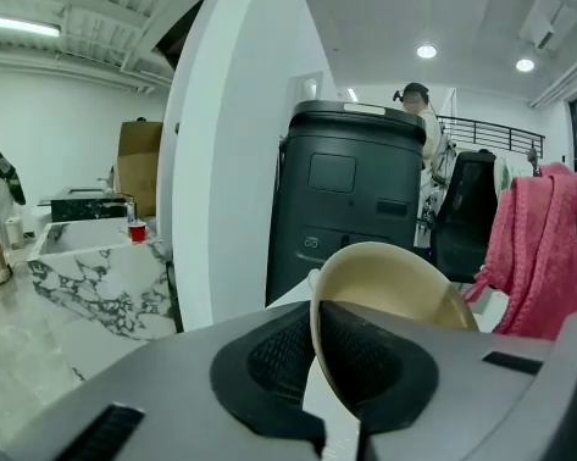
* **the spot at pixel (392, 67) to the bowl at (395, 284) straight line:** 620.5 cm.
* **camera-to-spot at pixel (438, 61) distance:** 266.6 cm.
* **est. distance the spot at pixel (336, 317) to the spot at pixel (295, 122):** 68.4 cm.
